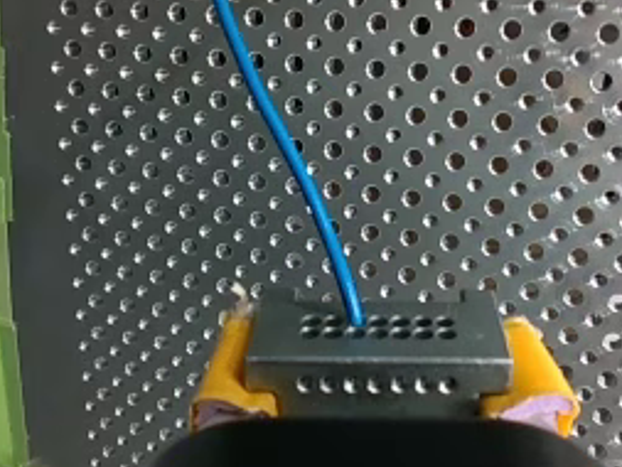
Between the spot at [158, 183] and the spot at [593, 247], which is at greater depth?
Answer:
the spot at [158, 183]
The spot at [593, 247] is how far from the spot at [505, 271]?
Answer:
4.2 cm
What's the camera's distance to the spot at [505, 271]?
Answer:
34.0 cm
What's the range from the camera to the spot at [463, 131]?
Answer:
32.7 cm
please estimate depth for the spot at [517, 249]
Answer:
33.3 cm
